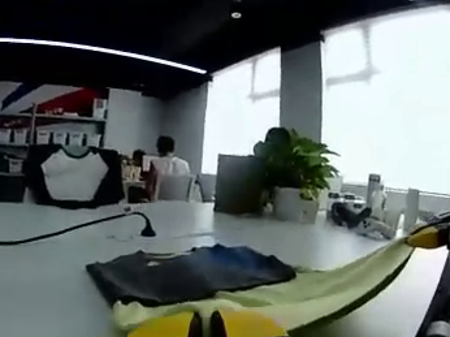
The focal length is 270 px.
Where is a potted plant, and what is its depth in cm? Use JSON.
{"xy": [299, 169], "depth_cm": 103.7}
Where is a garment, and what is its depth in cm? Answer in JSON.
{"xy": [138, 277], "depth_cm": 37.3}
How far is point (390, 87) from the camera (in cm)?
206.7
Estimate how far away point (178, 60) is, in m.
4.293
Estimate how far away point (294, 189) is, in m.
1.069
